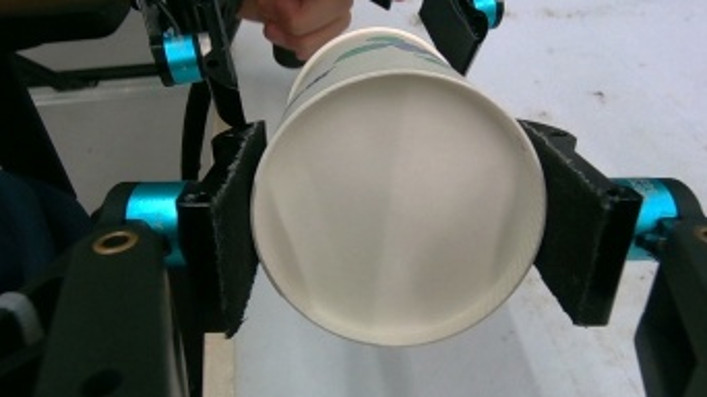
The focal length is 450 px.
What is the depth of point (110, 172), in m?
1.139
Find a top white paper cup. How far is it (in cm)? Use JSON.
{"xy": [400, 185], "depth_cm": 8.4}
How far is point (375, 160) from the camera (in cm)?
8.3
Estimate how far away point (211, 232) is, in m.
0.074
